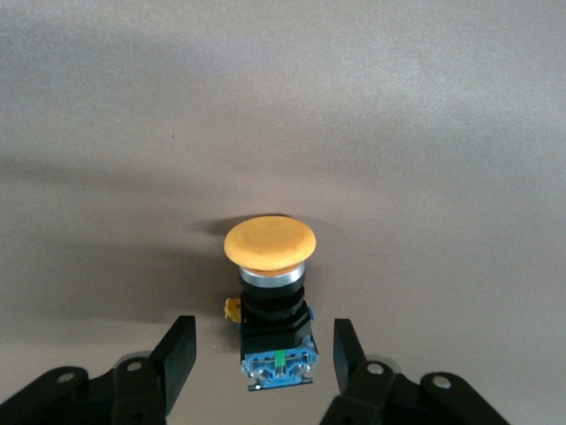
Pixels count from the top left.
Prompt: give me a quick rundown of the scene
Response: A push button with a domed yellow-orange cap, a black body and a blue block at its base is on a plain grey surface. Two black gripper fingers come in from the bottom edge, one on each side of it. Soft shadows fall across the surface to the left.

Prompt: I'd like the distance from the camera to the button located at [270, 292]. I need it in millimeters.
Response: 141 mm

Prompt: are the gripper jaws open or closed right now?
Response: open

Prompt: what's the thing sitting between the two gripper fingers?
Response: a mushroom-head push button

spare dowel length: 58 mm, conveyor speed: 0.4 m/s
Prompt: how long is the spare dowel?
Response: The spare dowel is 58 mm long.

